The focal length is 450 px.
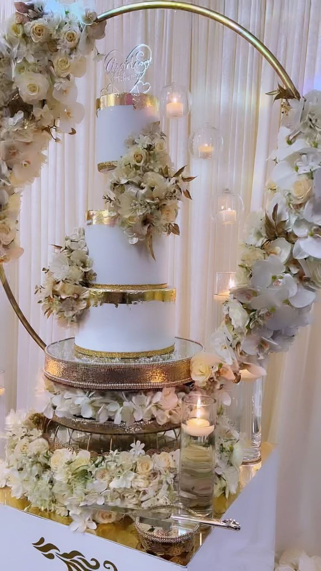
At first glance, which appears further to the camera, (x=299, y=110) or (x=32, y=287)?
(x=32, y=287)

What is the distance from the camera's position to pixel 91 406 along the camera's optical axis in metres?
1.05

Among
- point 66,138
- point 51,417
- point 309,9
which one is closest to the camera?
point 51,417

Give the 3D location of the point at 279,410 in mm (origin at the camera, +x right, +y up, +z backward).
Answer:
(507, -531, -1909)

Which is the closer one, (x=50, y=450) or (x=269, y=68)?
(x=50, y=450)

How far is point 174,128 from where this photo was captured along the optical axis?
79.3 inches

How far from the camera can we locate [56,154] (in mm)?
2211

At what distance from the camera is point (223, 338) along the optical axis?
1018 millimetres

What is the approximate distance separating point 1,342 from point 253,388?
1488 mm

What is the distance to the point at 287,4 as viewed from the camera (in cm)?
179

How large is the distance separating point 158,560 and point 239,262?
639mm

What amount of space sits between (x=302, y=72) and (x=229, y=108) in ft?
1.04

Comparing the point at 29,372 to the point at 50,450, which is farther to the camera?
the point at 29,372

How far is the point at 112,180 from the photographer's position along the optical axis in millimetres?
1102

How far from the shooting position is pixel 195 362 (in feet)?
3.59

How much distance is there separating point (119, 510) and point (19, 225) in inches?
66.7

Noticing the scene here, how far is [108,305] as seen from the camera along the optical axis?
3.67ft

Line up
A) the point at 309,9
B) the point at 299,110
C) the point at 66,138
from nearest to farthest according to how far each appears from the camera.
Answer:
the point at 299,110 < the point at 309,9 < the point at 66,138

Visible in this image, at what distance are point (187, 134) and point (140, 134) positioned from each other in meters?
0.93

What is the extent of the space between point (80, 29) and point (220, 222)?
96 centimetres

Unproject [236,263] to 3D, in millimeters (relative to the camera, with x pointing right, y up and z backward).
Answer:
(323, 92, -1915)

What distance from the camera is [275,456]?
1521 mm

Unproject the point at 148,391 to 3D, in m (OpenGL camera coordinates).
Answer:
(-0.03, -0.25, -1.07)
